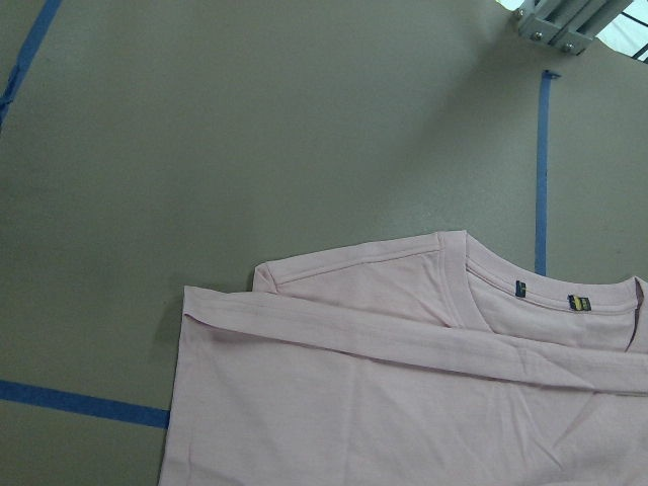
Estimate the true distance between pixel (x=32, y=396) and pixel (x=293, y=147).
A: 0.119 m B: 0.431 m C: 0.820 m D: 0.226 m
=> D
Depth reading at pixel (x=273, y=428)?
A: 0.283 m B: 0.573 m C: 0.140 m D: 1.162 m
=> A
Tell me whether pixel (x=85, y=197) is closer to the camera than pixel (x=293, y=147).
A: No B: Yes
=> B
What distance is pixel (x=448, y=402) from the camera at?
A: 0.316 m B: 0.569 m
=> A
